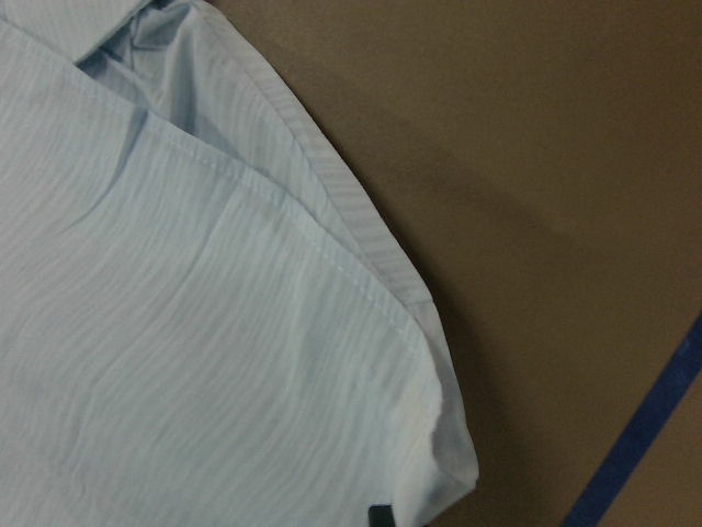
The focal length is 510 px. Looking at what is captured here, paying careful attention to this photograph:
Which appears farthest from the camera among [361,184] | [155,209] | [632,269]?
[155,209]

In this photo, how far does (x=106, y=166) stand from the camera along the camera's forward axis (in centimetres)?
22.9

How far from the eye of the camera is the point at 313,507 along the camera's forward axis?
0.195m

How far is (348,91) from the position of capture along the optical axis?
0.662ft

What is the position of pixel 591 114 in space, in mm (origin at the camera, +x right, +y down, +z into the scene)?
(85, -52, 180)

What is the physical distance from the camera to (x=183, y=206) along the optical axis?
219 mm

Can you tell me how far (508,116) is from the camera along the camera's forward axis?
0.614ft

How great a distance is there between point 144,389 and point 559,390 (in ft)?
0.566

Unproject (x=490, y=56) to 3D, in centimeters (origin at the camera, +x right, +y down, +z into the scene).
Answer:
(5.1, -7.6, 18.8)

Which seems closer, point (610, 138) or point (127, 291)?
point (610, 138)

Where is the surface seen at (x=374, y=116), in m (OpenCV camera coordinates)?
(0.009, -0.057, 0.199)

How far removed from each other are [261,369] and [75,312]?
0.319ft

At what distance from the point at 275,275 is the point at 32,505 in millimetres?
170

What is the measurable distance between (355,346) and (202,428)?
0.258 feet

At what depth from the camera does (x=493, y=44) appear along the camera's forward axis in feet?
0.616

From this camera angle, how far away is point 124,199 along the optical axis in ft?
0.744

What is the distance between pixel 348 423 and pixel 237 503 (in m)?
0.062

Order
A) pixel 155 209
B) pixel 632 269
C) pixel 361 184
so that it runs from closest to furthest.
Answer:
pixel 632 269 → pixel 361 184 → pixel 155 209

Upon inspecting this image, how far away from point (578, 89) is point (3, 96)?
25.5 cm

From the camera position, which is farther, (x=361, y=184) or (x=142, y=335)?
(x=142, y=335)

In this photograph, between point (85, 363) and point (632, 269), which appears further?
point (85, 363)

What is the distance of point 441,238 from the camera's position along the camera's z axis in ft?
0.637

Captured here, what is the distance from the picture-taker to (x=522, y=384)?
0.618 feet
